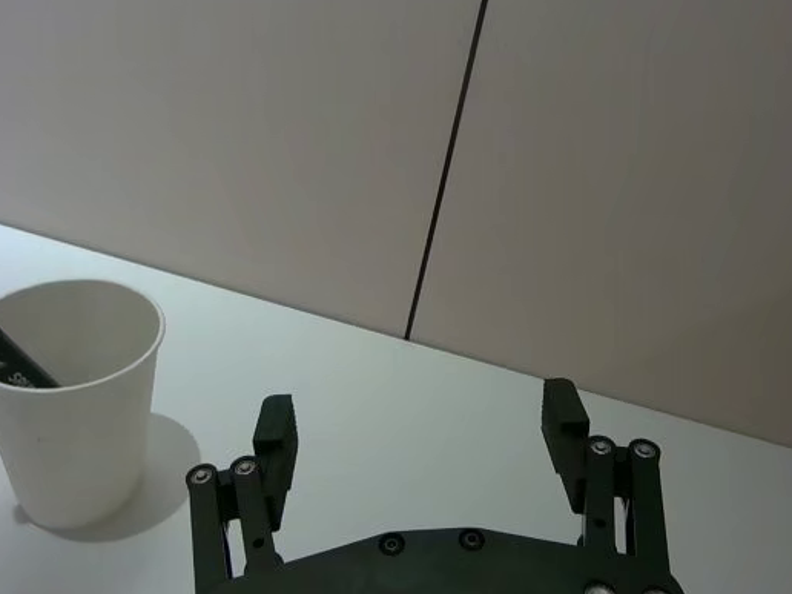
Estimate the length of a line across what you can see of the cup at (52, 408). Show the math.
Physical span: about 12.8 cm
Edges: (36, 522), (72, 281)
Apparent span = sqrt((72 - 36)^2 + (522 - 281)^2) = 244 px
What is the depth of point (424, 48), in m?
0.41
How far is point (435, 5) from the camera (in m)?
0.40
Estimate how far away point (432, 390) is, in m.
0.48
